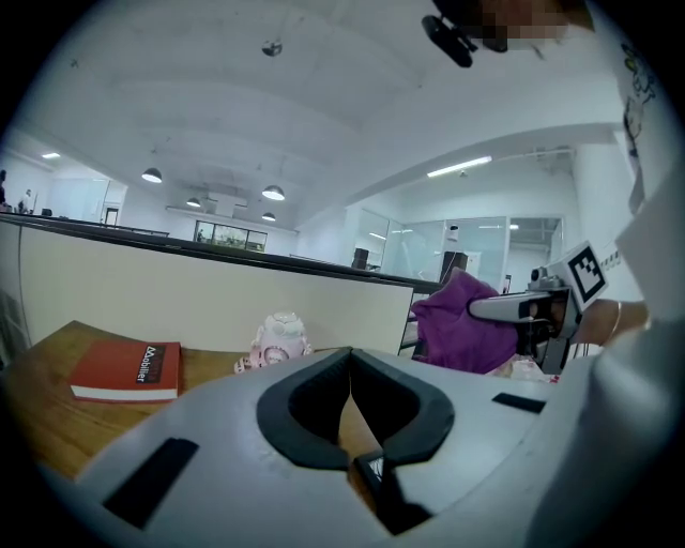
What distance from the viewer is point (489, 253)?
231.9 cm

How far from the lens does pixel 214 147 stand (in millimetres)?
2576

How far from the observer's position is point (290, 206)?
17.590ft

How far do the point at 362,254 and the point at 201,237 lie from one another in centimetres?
565.3

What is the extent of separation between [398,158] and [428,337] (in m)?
2.156

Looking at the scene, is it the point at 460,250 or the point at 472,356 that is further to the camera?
the point at 460,250

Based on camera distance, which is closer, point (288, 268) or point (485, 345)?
point (485, 345)

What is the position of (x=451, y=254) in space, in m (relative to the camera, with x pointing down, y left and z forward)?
(-0.129, -0.828, 1.119)

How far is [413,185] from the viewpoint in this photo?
149.02 inches

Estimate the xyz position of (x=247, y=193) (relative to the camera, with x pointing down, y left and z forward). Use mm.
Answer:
(-2644, 3306, 4678)

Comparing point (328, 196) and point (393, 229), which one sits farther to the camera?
point (393, 229)

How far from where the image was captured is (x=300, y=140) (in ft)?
8.979

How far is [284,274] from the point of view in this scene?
1.404 ft

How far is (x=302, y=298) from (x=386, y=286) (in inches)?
13.15

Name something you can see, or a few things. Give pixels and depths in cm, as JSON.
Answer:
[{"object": "cloth", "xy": [459, 328], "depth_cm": 17.5}]

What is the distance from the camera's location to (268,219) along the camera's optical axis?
5243 mm

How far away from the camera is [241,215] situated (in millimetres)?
4941

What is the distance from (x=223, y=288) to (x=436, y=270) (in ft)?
12.229
